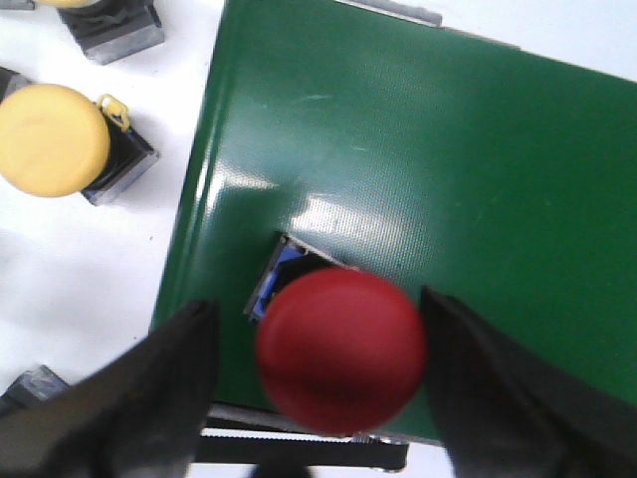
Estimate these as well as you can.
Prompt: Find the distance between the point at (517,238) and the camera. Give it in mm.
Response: Approximately 187 mm

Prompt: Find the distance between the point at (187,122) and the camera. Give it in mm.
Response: Approximately 242 mm

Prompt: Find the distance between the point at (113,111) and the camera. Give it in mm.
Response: Approximately 206 mm

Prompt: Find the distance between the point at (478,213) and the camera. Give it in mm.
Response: Approximately 185 mm

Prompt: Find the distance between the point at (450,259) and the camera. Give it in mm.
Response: Approximately 185 mm

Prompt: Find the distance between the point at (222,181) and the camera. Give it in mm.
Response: Approximately 176 mm

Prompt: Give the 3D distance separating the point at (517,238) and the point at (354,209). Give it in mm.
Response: Approximately 64 mm

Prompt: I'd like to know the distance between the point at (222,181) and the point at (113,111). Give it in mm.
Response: Approximately 67 mm

